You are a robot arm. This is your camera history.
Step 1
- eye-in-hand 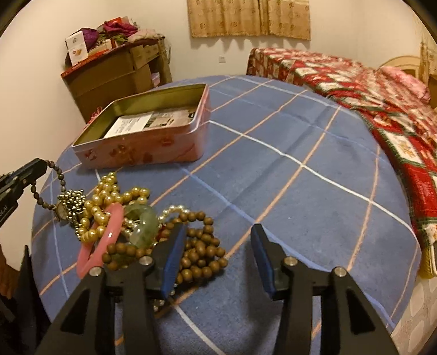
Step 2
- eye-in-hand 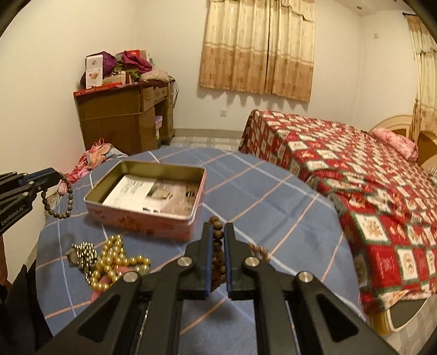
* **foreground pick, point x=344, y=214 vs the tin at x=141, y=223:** the tin at x=141, y=223
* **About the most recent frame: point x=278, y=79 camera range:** 1905 mm
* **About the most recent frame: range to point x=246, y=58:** 1804 mm
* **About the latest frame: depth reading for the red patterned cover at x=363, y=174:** 455 mm
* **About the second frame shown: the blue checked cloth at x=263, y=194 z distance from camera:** 360 mm
